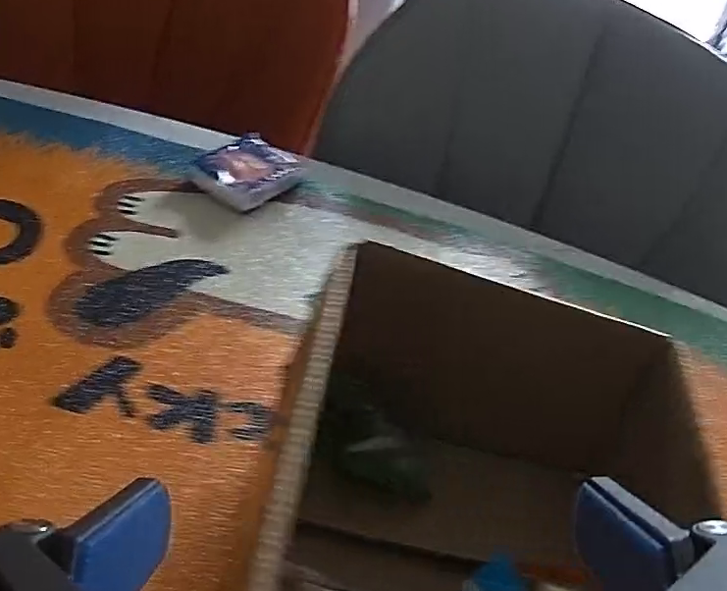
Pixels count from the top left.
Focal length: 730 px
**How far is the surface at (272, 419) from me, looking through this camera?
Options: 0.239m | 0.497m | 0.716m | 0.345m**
0.345m

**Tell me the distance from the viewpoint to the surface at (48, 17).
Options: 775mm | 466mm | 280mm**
775mm

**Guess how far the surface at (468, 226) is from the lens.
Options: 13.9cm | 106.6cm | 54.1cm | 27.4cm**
54.1cm

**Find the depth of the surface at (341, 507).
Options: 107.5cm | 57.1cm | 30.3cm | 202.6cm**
30.3cm

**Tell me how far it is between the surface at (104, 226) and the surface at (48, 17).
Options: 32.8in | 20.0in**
20.0in

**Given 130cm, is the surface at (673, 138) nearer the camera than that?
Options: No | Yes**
Yes

